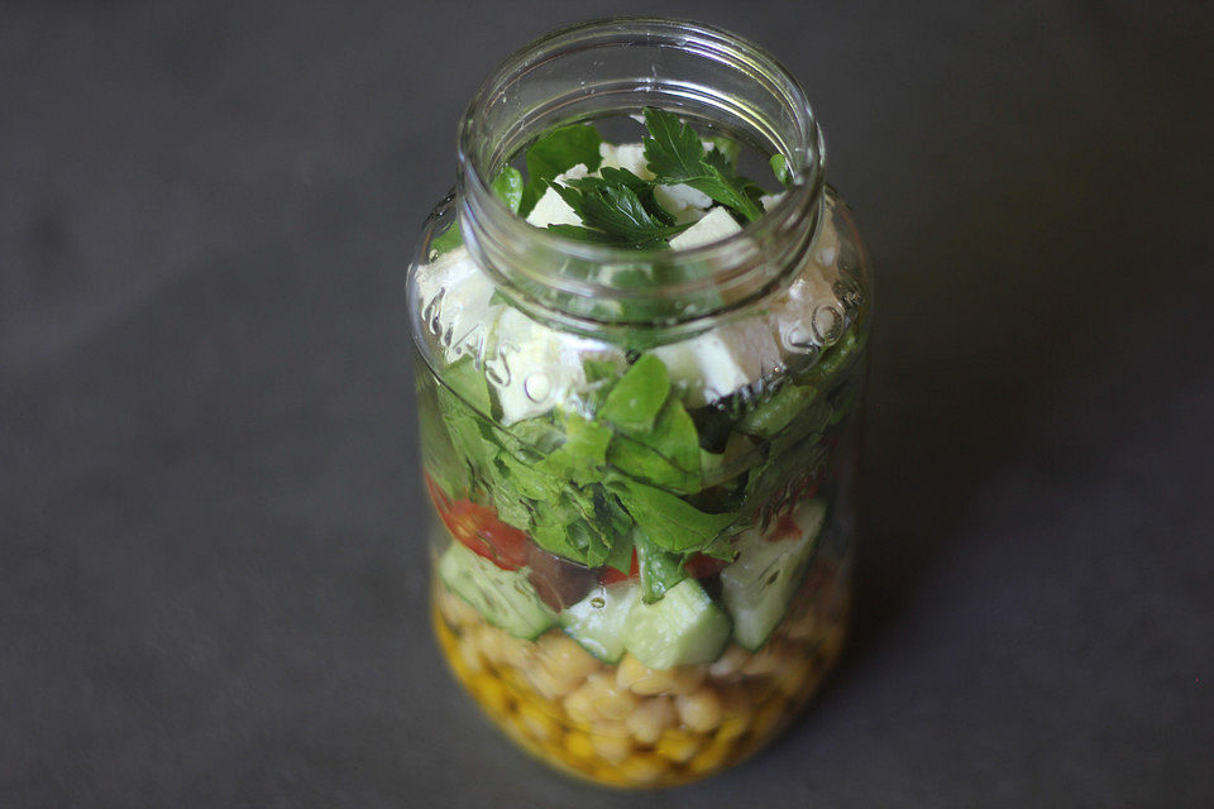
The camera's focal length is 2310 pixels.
In the real scene, point 1209,413 and the screw thread on jar neck seen at 629,89 are separated by 7 inches, point to point.
Of the mason jar seen at 643,422 and point 1209,413, nearest the camera position is the mason jar seen at 643,422.
Measured point to point, the mason jar seen at 643,422 and the white feta cheese cube seen at 539,365 are 1 inch apart.
The red cherry tomato half seen at 481,530 is at a depth of 19 inches.
The estimated depth of point 667,176 from the camera is 18 inches.
Point 667,176 lies at a distance from the cucumber slice seen at 768,575 of about 3 inches.
